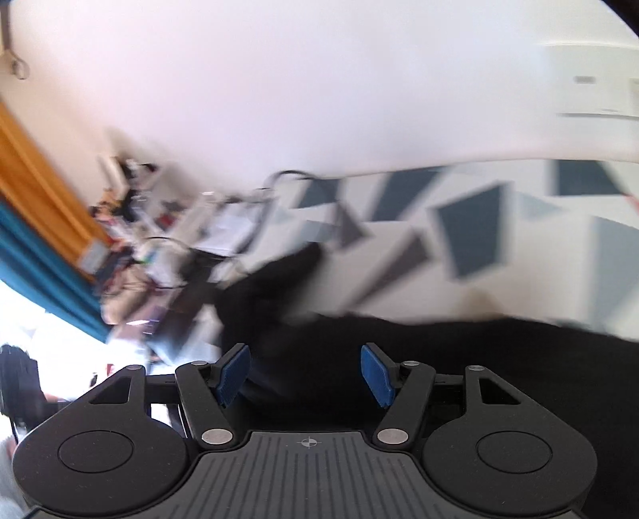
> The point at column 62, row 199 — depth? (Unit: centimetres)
It's about 110.4cm away.
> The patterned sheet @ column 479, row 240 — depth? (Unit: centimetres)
It's about 28.4cm away.
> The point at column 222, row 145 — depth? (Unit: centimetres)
It's about 56.5cm away.
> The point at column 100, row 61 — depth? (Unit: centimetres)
It's about 44.9cm away.
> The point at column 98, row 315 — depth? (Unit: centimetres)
It's about 132.6cm away.
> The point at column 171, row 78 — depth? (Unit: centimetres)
It's about 44.3cm away.
